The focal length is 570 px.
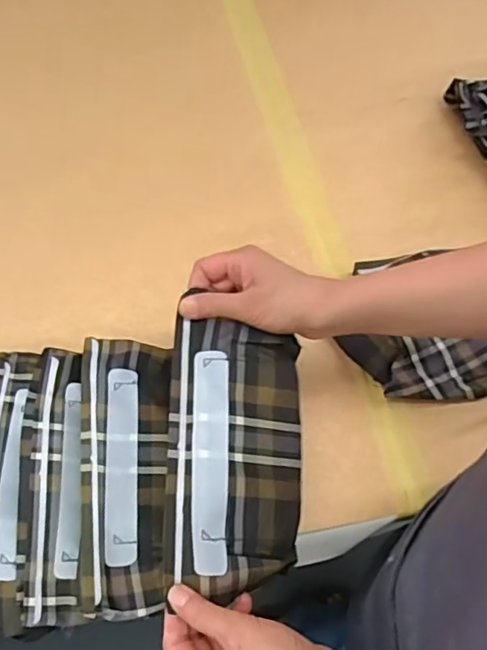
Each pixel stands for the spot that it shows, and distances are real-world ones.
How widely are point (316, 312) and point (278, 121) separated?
0.362m

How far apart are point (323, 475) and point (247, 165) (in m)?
0.365

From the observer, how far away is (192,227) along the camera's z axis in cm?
63.3

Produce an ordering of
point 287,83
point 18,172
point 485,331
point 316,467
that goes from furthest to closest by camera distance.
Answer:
point 287,83 → point 18,172 → point 316,467 → point 485,331

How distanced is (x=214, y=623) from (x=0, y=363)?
299mm

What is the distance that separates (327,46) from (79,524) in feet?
2.124

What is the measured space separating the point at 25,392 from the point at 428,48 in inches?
25.34

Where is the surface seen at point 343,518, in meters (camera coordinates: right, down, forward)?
(0.086, 0.171, 0.502)

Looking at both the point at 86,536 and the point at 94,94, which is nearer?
the point at 86,536

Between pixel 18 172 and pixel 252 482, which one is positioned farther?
pixel 18 172

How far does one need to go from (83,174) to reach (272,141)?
22.6 centimetres

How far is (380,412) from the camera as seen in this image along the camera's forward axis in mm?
545

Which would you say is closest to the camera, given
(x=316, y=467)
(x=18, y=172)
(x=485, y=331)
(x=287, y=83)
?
(x=485, y=331)

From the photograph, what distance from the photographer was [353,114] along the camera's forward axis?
2.377 ft

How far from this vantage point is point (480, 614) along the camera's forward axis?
0.788ft

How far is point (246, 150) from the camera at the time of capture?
69.0 cm

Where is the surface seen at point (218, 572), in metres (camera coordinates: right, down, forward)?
(-0.018, 0.171, 0.383)

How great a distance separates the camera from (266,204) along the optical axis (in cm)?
65.9

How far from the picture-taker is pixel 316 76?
2.442ft

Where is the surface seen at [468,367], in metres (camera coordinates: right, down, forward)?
(0.207, 0.042, 0.556)

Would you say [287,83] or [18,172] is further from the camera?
[287,83]

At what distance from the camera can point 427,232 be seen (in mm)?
646

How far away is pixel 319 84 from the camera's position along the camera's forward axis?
74.3 cm
